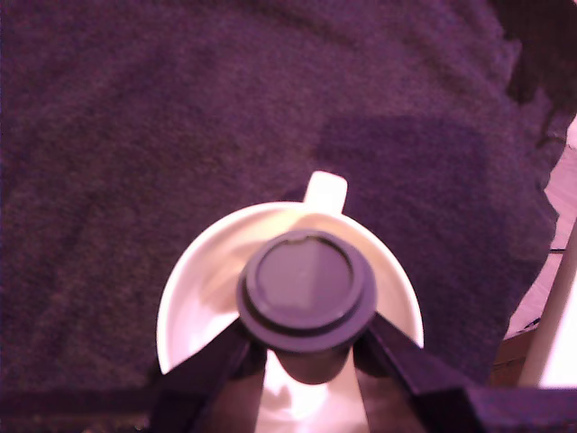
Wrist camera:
Distance between the spot at (476,145) and the spot at (379,199) please
(Unit: inches) Tell me briefly.
=> Best guess: 3.0 inches.
Estimate the camera's range to the coffee capsule seen at (306,289). (Unit: inches) Tell me briefly.
=> Around 3.5 inches.
Quick one: the spot at (5,24) nearer the lens than the cup seen at (203,289)? Yes or no?
=> No.
The spot at (503,253) — depth? (Unit: inches) Tell me briefly.
=> About 8.8 inches from the camera.
Tell me the distance from the viewpoint to the spot at (408,21). (Unit: inches) Tell me briefly.
=> Approximately 10.8 inches.
So how far is the coffee capsule seen at (306,289) from the cup seen at (203,289)? (Unit: inches) Tell me briefly.
=> Roughly 2.4 inches.
Based on this photo, what's the distance between the spot at (408,21) and the spot at (223,170)? (Unit: inches) Tell me briefly.
=> Straight line: 6.5 inches.
Camera-to-spot at (379,199) range? (Unit: inches) Tell me briefly.
=> Approximately 9.1 inches.
